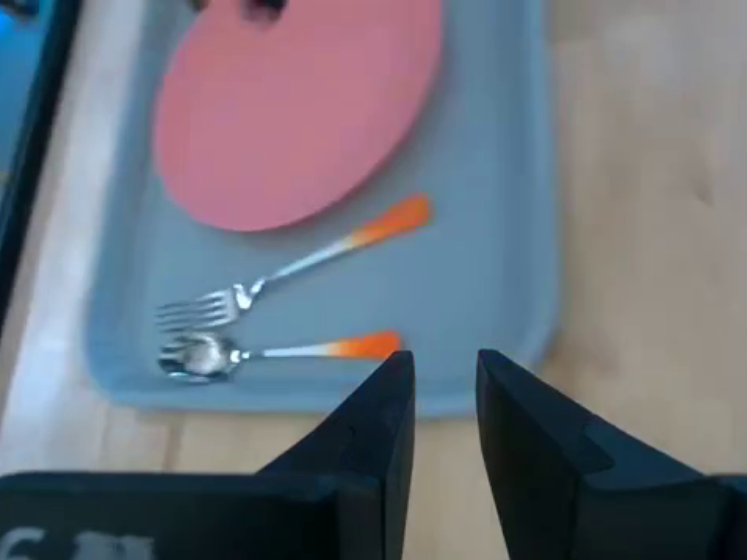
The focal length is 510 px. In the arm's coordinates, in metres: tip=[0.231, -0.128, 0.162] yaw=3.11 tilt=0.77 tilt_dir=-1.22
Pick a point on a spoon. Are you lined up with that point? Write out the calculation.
Spoon: pixel (199, 358)
Where the gripper would land if lowered vertically: (528, 431)
Error right in the image ≈ -0.223 m
Error up in the image ≈ 0.056 m
Image right, in the arm's axes = (cos(yaw), sin(yaw)) = (cos(3.11), sin(3.11)) = (-1.000, 0.032)
Image up, in the arm's axes = (-sin(yaw), cos(yaw)) = (-0.032, -1.000)
Move = error right · image right + error up · image up = -0.223 · (-1.000, 0.032) + 0.056 · (-0.032, -1.000) = (0.221, -0.063) m
Goal = tip + move = (0.231, -0.128) + (0.221, -0.063) = (0.452, -0.191) m
Distance to move = √(0.221² + (-0.063)²) = 0.230 m
Lined up (within 0.02 m)? 0.230 ≥ 0.02, so no
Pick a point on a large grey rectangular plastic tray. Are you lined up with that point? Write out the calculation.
Large grey rectangular plastic tray: pixel (454, 283)
Where the gripper would land if lowered vertically: (528, 431)
Error right in the image ≈ -0.035 m
Error up in the image ≈ 0.086 m
Image right, in the arm's axes = (cos(yaw), sin(yaw)) = (cos(3.11), sin(3.11)) = (-1.000, 0.032)
Image up, in the arm's axes = (-sin(yaw), cos(yaw)) = (-0.032, -1.000)
Move = error right · image right + error up · image up = -0.035 · (-1.000, 0.032) + 0.086 · (-0.032, -1.000) = (0.032, -0.087) m
Goal = tip + move = (0.231, -0.128) + (0.032, -0.087) = (0.263, -0.215) m
Distance to move = √(0.032² + (-0.087)²) = 0.093 m
Lined up (within 0.02 m)? 0.093 ≥ 0.02, so no
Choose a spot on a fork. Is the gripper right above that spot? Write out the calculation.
Fork: pixel (204, 313)
Where the gripper would land if lowered vertically: (528, 431)
Error right in the image ≈ -0.227 m
Error up in the image ≈ 0.091 m
Image right, in the arm's axes = (cos(yaw), sin(yaw)) = (cos(3.11), sin(3.11)) = (-1.000, 0.032)
Image up, in the arm's axes = (-sin(yaw), cos(yaw)) = (-0.032, -1.000)
Move = error right · image right + error up · image up = -0.227 · (-1.000, 0.032) + 0.091 · (-0.032, -1.000) = (0.224, -0.098) m
Goal = tip + move = (0.231, -0.128) + (0.224, -0.098) = (0.455, -0.226) m
Distance to move = √(0.224² + (-0.098)²) = 0.244 m
Lined up (within 0.02 m)? 0.244 ≥ 0.02, so no
